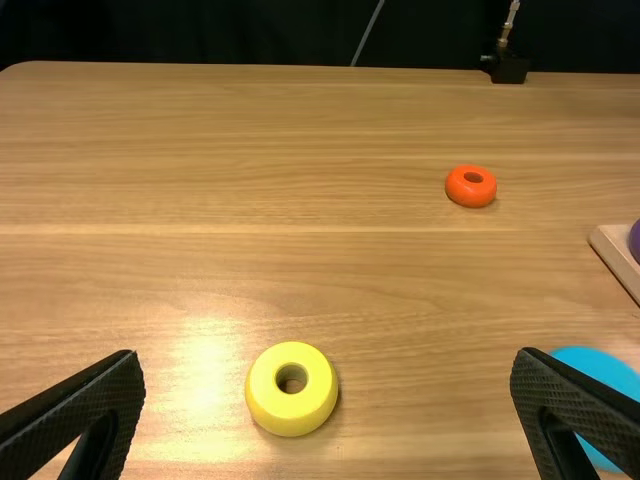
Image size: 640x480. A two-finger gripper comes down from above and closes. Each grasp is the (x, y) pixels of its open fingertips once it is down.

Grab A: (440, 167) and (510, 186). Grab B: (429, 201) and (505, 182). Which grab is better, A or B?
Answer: B

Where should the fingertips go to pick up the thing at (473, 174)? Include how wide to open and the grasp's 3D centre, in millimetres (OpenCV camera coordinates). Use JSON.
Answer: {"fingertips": [[433, 181], [506, 202]], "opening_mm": 65, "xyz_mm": [129, -41, 346]}

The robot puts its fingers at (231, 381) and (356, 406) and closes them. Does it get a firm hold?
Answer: Yes

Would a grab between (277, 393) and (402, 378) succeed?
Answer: No

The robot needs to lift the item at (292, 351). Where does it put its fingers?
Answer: [[226, 400], [356, 390]]

